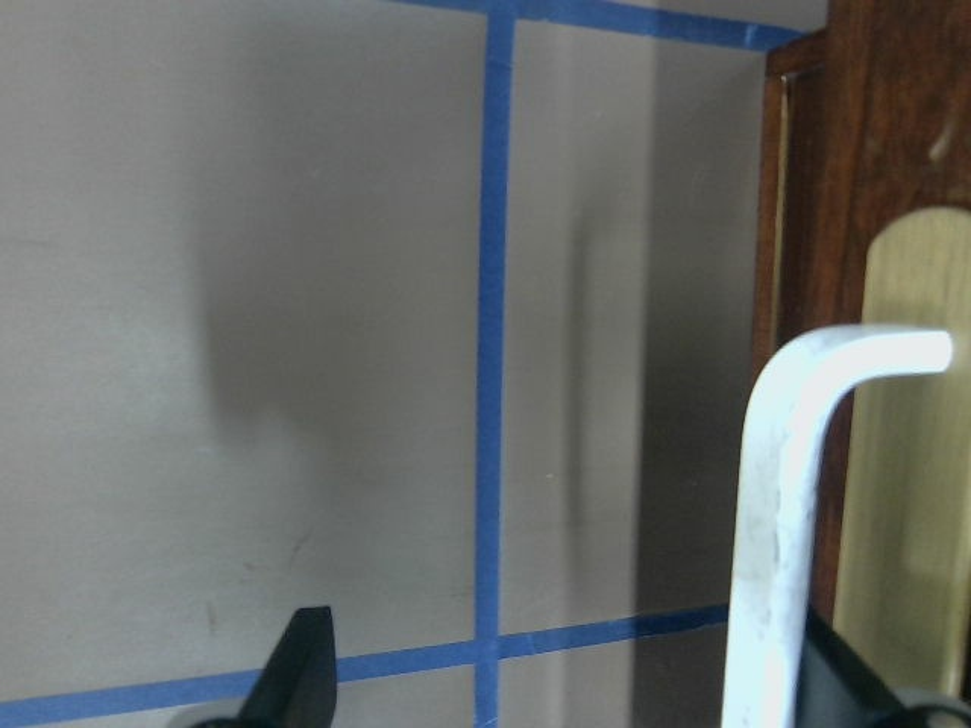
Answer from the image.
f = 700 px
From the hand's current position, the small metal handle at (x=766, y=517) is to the right.
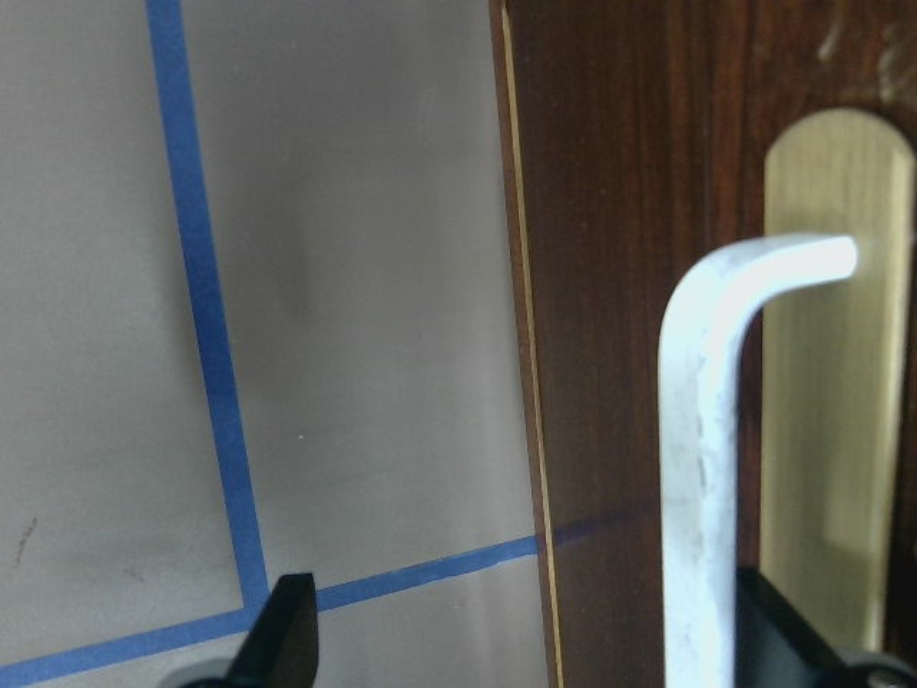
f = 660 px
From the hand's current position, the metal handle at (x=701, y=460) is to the right.
